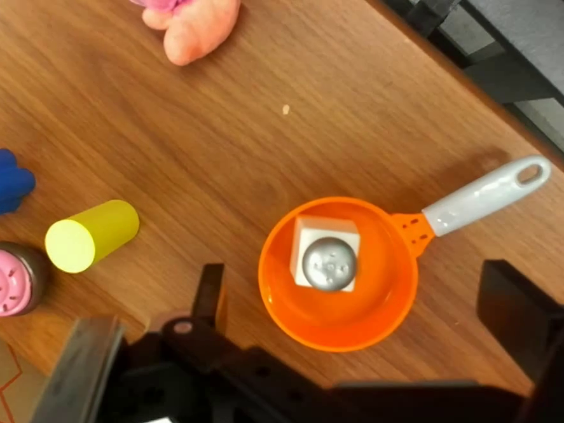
the yellow cylinder at <82, 237> len: 6 centimeters.
the coral plush toy at <198, 21> to the yellow cylinder at <82, 237> dist: 13 centimeters.
the yellow cylinder at <82, 237> span across: 3 centimeters.
